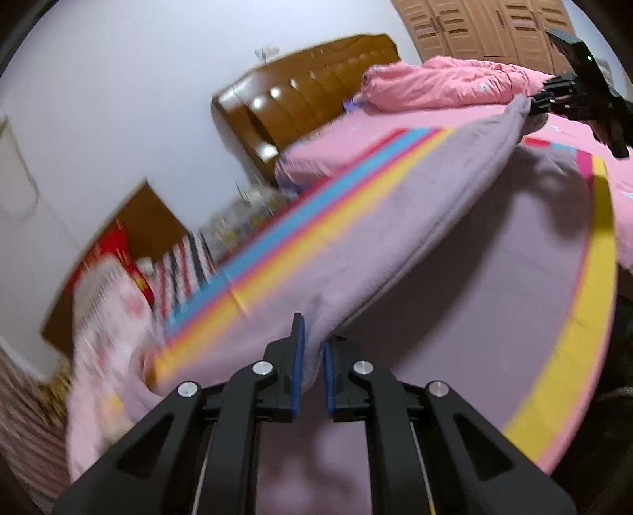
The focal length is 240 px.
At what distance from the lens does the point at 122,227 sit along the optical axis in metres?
1.128

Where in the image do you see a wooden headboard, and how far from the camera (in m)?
[316,91], 1.372 m

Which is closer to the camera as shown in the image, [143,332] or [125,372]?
[125,372]

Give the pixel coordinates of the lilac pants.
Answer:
(395,237)

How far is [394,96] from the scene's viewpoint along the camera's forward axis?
3.260 ft

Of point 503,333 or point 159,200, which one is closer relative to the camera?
point 503,333

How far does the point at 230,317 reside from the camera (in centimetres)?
36.9

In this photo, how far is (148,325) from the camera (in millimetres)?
784

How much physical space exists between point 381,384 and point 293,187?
4.190 feet

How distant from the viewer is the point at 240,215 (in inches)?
49.54

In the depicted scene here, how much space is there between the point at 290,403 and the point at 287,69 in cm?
180.7

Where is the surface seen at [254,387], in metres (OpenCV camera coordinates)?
(-0.019, 0.040, 0.068)

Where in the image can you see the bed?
(624,210)

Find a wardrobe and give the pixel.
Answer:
(474, 28)

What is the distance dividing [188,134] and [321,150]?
0.854 meters

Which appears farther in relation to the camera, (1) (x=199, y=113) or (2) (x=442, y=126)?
(1) (x=199, y=113)

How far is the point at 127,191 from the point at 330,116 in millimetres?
1401

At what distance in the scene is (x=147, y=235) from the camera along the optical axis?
1241 millimetres

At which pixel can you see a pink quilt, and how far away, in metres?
(454, 79), 0.787 metres

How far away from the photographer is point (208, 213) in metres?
1.460

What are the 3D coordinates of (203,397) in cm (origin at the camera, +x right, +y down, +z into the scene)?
(-3.7, 4.5, 6.6)

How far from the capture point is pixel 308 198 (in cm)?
53.9
